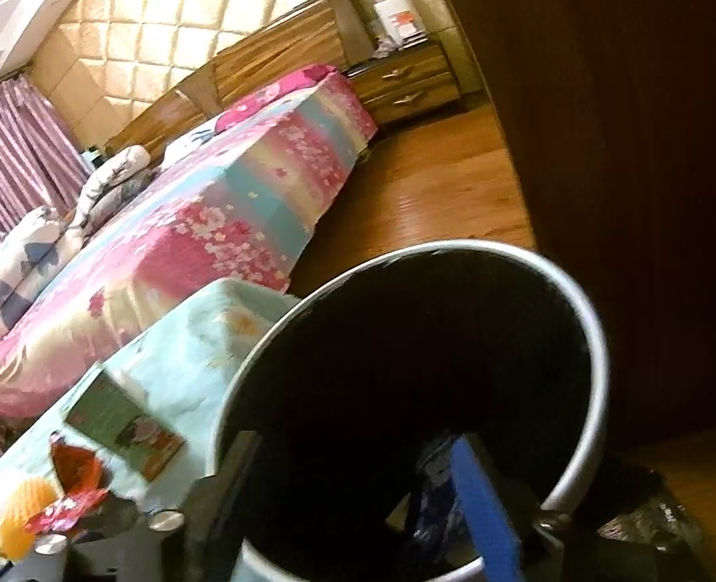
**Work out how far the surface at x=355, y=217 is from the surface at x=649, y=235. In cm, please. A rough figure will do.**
That's roughly 125 centimeters.

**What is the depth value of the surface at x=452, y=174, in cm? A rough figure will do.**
About 142 centimeters.

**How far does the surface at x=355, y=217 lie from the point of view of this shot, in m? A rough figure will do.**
It's roughly 1.48 meters from the lens.

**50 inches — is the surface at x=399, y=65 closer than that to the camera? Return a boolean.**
false

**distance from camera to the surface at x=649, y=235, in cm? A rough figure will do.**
Its depth is about 27 centimeters.

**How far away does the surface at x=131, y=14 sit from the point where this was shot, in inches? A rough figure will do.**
Its depth is about 75 inches.

